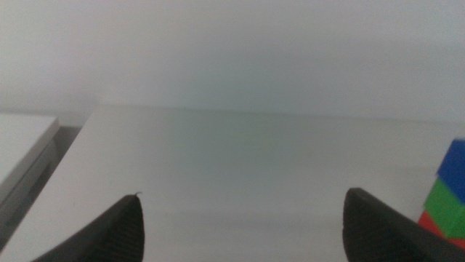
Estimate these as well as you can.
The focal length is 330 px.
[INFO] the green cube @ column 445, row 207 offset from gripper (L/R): 218mm to the right
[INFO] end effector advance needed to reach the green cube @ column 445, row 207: 188mm
